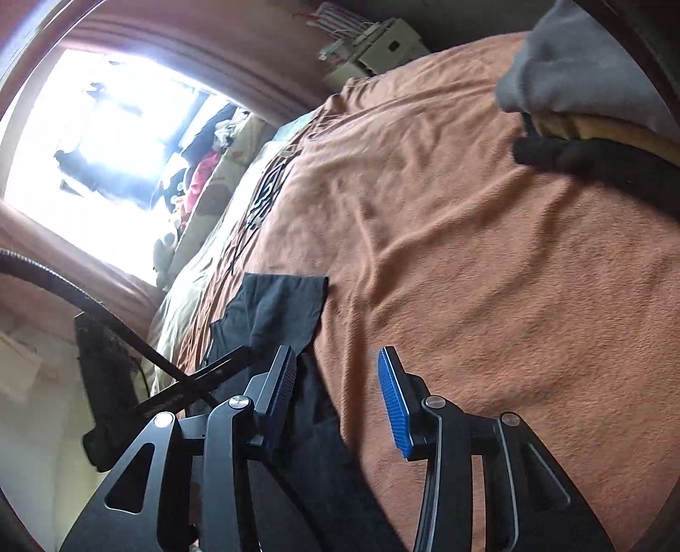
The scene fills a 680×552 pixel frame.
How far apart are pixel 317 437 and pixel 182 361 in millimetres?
822

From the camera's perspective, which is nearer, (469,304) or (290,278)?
(469,304)

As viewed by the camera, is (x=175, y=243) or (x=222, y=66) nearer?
(x=222, y=66)

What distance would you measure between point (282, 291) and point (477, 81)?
30.5 cm

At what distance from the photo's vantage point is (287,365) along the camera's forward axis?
10.6cm

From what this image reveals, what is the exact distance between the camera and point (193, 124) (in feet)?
4.774

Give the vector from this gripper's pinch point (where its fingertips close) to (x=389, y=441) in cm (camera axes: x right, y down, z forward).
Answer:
(2.6, 4.9, 0.4)

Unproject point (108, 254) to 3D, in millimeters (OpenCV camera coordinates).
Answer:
(-1300, -181, 1111)

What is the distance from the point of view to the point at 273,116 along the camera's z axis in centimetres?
108.8

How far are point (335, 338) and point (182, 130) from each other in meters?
1.989

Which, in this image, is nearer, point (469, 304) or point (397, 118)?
point (469, 304)

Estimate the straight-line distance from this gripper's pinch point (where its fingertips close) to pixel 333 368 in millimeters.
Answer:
78

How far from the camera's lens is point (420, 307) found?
0.509 ft

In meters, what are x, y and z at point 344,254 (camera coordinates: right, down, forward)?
(0.004, -0.030, 0.252)

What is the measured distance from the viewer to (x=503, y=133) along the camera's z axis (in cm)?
13.7

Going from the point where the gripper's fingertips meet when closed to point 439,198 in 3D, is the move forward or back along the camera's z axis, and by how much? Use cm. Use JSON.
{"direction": "forward", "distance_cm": 4.5}

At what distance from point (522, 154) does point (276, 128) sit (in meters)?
1.368

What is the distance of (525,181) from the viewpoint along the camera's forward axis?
0.386ft

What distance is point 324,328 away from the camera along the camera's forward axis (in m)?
0.233

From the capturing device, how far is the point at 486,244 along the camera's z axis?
5.18 inches

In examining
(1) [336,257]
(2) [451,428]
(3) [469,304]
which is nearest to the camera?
(2) [451,428]

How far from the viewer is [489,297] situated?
120 mm

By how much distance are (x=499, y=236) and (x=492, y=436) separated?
4.08 inches

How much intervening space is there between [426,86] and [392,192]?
0.139 meters

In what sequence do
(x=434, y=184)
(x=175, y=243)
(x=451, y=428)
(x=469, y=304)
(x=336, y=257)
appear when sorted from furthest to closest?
1. (x=175, y=243)
2. (x=336, y=257)
3. (x=434, y=184)
4. (x=469, y=304)
5. (x=451, y=428)

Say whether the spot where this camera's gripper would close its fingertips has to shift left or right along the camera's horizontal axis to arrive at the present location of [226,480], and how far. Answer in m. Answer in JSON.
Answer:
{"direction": "left", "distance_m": 0.026}

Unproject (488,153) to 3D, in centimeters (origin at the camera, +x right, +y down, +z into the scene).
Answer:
(9.8, -8.8, 14.6)
